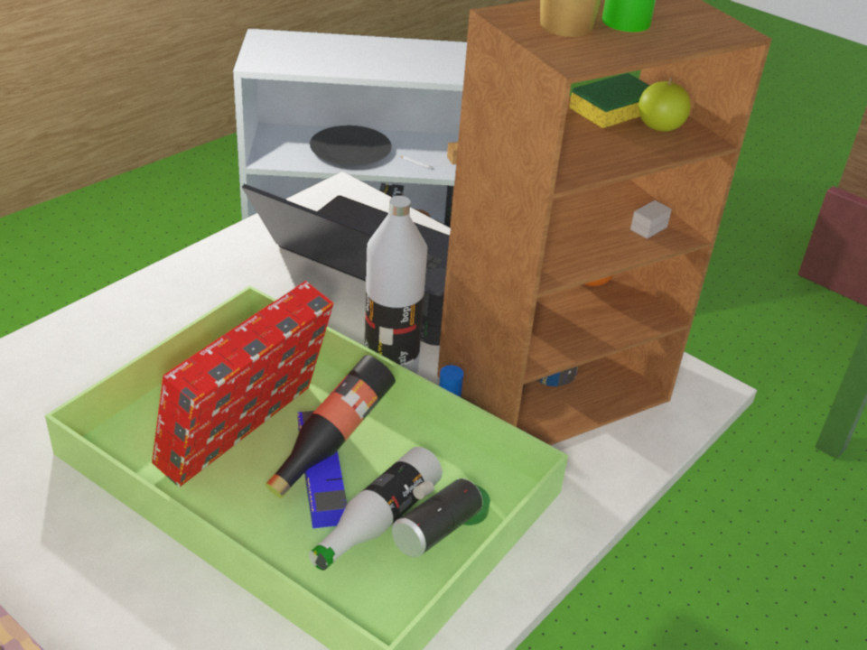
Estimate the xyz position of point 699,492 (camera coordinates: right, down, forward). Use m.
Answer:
(0.714, 0.450, 2.800)

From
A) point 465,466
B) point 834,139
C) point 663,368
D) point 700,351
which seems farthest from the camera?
point 834,139

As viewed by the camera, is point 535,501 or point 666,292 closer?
point 535,501

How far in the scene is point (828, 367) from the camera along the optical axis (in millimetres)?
3253

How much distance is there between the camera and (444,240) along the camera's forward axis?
194.4 centimetres

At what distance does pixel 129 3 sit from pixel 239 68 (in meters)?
1.127

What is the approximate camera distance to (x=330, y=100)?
3.001m

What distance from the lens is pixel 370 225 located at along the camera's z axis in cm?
196.8

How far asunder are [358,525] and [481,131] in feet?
1.736

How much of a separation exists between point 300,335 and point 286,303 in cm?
4.8

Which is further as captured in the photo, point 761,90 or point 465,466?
point 761,90

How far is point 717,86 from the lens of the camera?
1.369 m

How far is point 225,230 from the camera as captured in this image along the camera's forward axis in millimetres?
1944

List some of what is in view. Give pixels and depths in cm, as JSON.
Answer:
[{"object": "bottle", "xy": [378, 506], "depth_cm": 134.9}, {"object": "can", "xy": [436, 517], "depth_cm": 131.5}]

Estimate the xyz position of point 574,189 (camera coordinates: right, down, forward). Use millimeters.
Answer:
(171, -164, 1258)

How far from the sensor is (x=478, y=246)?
1.429m

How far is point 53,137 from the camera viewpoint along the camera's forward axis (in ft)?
11.812

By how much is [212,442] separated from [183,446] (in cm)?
6.8
